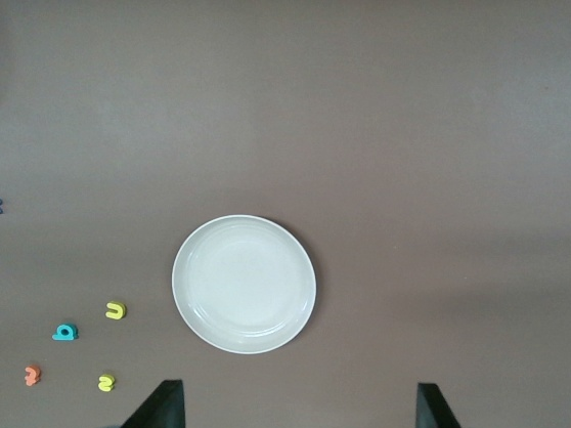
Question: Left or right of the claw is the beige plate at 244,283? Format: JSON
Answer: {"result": "left"}

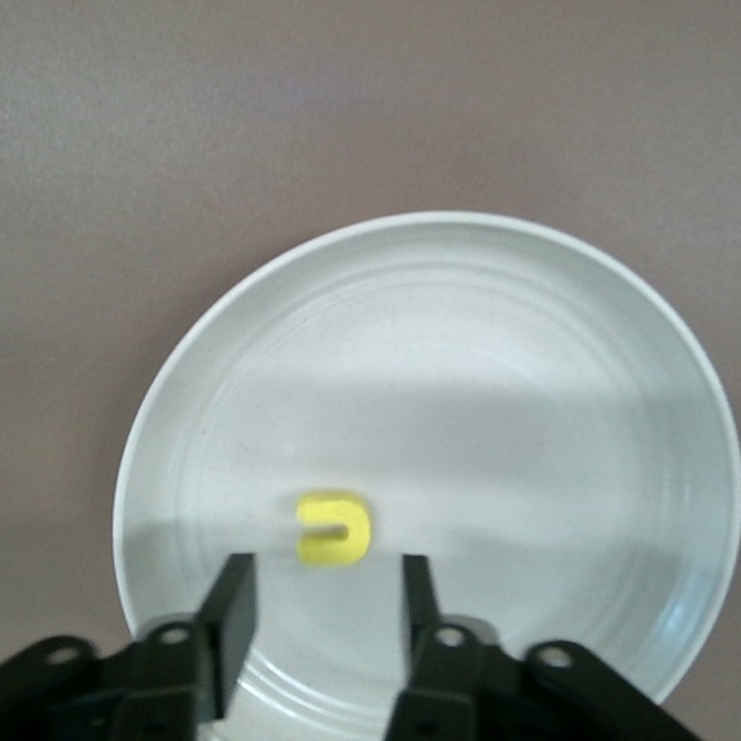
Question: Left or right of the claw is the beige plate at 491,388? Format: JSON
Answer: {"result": "right"}

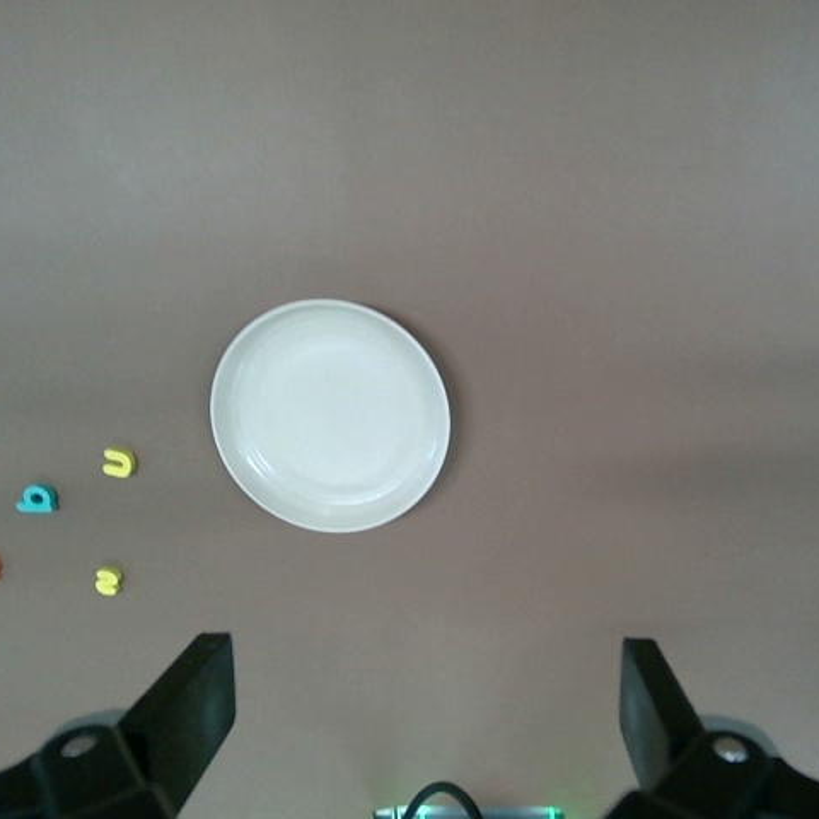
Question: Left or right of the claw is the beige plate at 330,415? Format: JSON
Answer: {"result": "left"}

